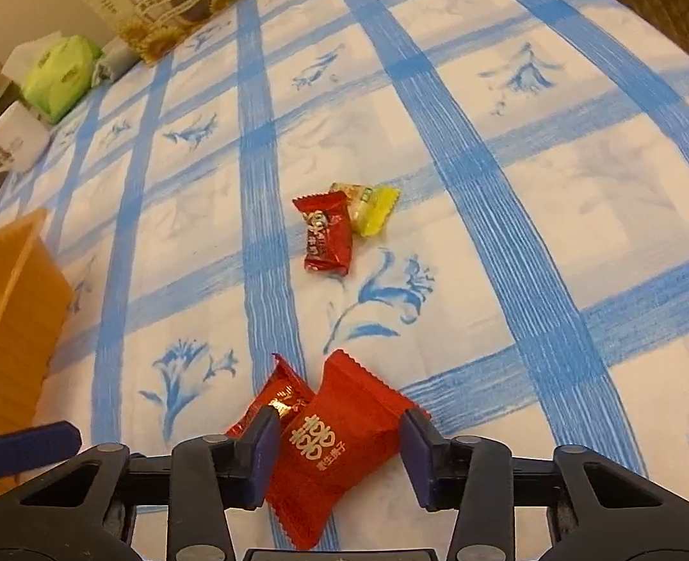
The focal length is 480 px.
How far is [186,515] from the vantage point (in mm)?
65

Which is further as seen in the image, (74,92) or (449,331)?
(74,92)

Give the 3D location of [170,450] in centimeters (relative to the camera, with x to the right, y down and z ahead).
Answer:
(-8.8, 8.5, 22.0)

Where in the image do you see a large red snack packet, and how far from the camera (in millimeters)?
(334,449), 161 millimeters

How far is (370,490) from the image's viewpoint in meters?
0.172

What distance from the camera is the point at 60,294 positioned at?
314mm

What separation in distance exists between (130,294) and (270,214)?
0.112 m

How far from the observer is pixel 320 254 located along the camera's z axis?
0.226m

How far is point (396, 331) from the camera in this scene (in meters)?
0.204

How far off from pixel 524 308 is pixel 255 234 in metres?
0.157

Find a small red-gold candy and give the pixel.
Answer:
(276,399)

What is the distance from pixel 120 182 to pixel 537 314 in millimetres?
363

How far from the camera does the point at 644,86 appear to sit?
0.702ft

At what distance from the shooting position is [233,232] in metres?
0.283

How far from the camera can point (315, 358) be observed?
0.214 m

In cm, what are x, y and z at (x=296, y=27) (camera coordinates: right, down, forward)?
(-4.5, -24.0, 40.7)

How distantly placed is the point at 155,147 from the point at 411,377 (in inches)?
12.76

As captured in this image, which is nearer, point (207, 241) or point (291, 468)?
point (291, 468)

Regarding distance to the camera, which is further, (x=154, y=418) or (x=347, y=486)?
(x=154, y=418)
